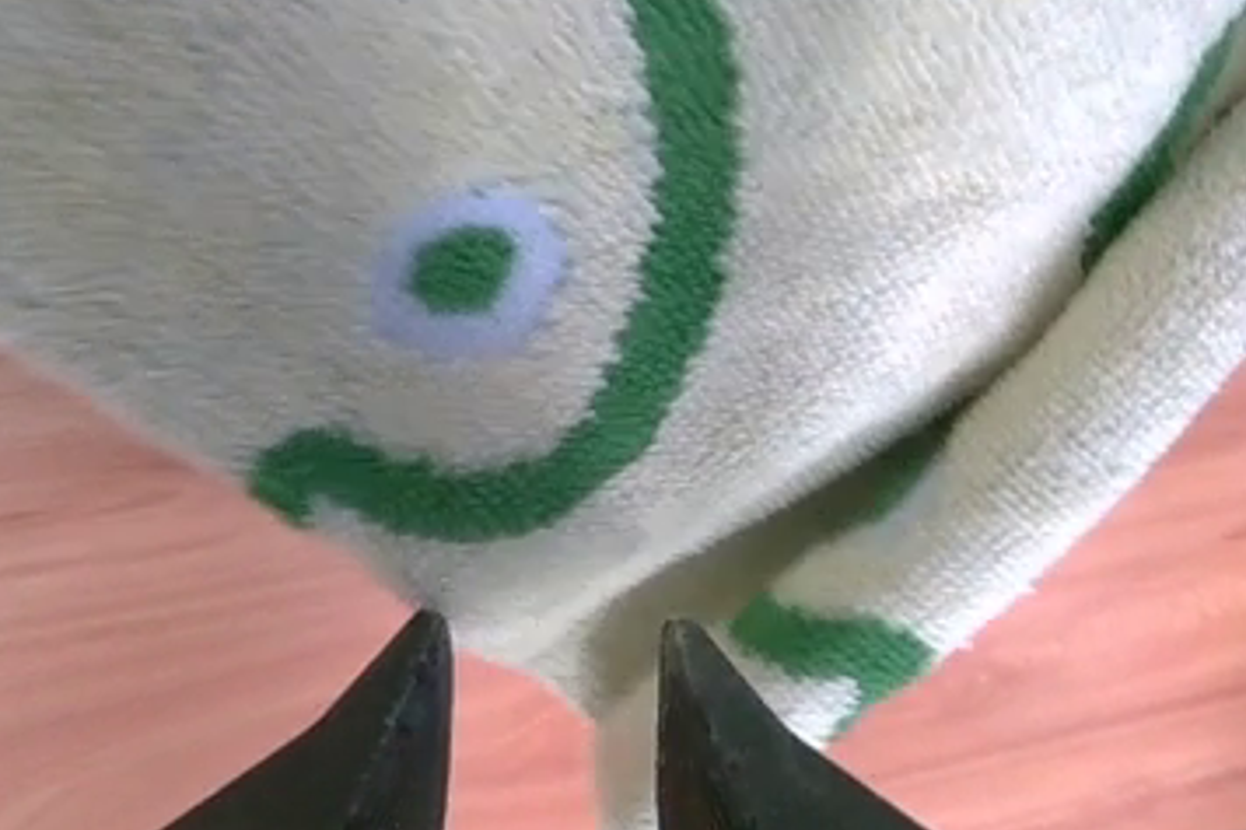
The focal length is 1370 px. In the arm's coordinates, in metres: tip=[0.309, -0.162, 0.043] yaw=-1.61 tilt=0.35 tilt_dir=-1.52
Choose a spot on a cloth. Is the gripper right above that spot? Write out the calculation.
Cloth: pixel (666, 110)
Spot straight below the gripper: (528, 594)
Offset right in the image ≈ 0.017 m
Offset up in the image ≈ 0.055 m
Image right, in the arm's axes = (cos(yaw), sin(yaw)) = (cos(-1.61), sin(-1.61)) = (-0.039, -0.999)
Image up, in the arm's axes = (-sin(yaw), cos(yaw)) = (0.999, -0.039)
Move = offset right × image right + offset up × image up = 0.017 × (-0.039, -0.999) + 0.055 × (0.999, -0.039) = (0.054, -0.019) m
Goal = tip + move = (0.309, -0.162) + (0.054, -0.019) = (0.363, -0.181) m
Distance to move = √(0.054² + (-0.019)²) = 0.057 m
Lined up (within 0.02 m)? 0.057 ≥ 0.02, so no
